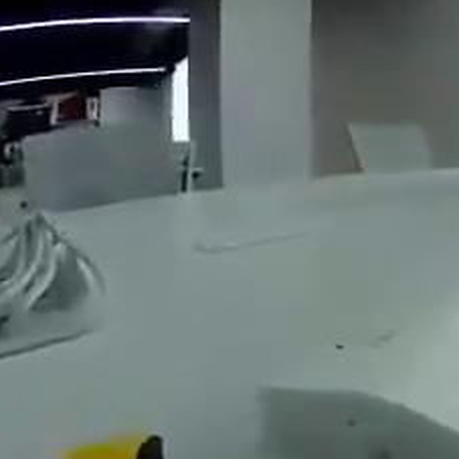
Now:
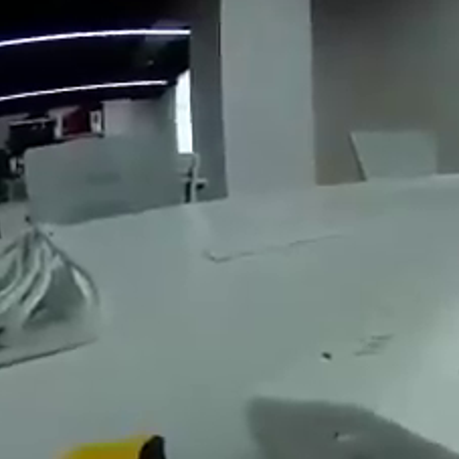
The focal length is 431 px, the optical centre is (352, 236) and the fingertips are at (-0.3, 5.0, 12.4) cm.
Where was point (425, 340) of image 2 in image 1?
[431, 333]
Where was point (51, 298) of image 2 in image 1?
[56, 286]
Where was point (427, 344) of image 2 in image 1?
[434, 337]
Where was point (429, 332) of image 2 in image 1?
[435, 326]
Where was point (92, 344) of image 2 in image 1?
[97, 333]
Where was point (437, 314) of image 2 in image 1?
[446, 308]
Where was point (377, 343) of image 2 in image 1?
[385, 337]
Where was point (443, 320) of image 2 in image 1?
[448, 314]
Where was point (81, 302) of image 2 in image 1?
[86, 290]
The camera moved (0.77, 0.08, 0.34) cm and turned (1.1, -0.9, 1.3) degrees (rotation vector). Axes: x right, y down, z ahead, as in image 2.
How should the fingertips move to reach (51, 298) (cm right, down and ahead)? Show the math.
Same point in image 1: (56, 286)
Lens distortion: too large to triangulate
Depth ~ 23.9 cm
Right of the camera ~ -20.6 cm
Down from the camera ~ 4.2 cm
Offset = (right, down, depth) - fingertips = (-20.6, 4.2, 23.9) - (-0.3, 5.0, 12.4) = (-20.3, -0.8, 11.5) cm
Is that point where the fingertips would close? no
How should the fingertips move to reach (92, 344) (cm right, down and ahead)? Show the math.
Same point in image 1: (97, 333)
Lens distortion: too large to triangulate
Depth ~ 20.6 cm
Right of the camera ~ -14.8 cm
Down from the camera ~ 6.1 cm
Offset = (right, down, depth) - fingertips = (-14.8, 6.1, 20.6) - (-0.3, 5.0, 12.4) = (-14.5, 1.1, 8.2) cm
Is that point where the fingertips would close? no
